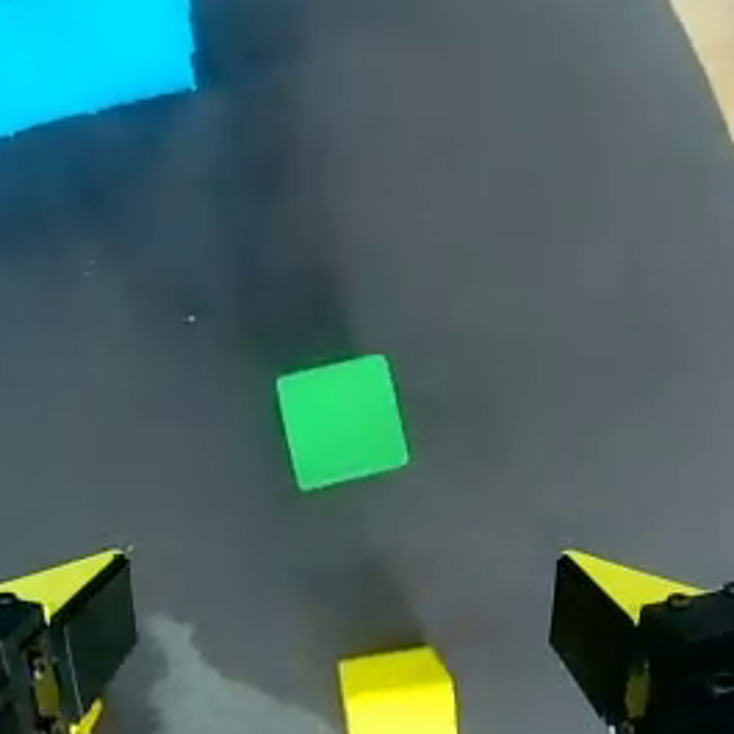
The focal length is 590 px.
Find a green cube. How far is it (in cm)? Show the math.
Pixel: (336, 411)
Edges: (287, 434), (398, 409)
Span in pixels = sqrt((398 - 287)**2 + (434 - 409)**2) = 114 px
Real span ~ 2.9 cm
Distance = focal length * real span / span in pixels = 590 * 2.9 / 114 = 15.0 cm
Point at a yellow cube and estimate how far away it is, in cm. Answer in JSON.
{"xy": [397, 696], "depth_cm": 13.7}
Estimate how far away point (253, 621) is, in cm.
16.3
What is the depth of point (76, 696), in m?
0.074
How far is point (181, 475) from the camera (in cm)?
16.9
